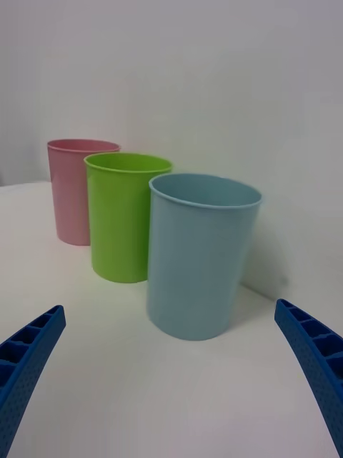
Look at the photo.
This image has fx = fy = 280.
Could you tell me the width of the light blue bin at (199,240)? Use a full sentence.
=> The light blue bin at (199,240) measures 137 millimetres across.
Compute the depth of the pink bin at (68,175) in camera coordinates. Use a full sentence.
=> The z-distance from the camera to the pink bin at (68,175) is 585 millimetres.
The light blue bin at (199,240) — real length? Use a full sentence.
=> The overall length of the light blue bin at (199,240) works out to 265 millimetres.
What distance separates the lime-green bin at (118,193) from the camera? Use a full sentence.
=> As far as I can tell, the lime-green bin at (118,193) is 466 millimetres from the camera.
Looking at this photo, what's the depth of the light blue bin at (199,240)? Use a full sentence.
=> As far as I can tell, the light blue bin at (199,240) is 356 millimetres from the camera.
